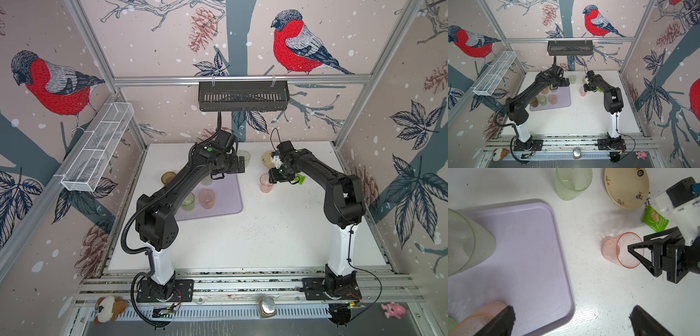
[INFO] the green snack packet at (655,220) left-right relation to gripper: right
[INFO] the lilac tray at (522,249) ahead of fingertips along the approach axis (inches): 6.8
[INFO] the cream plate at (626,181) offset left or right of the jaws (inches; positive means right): 6.5
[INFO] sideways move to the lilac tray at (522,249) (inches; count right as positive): -4.2
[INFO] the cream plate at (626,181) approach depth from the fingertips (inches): 13.0
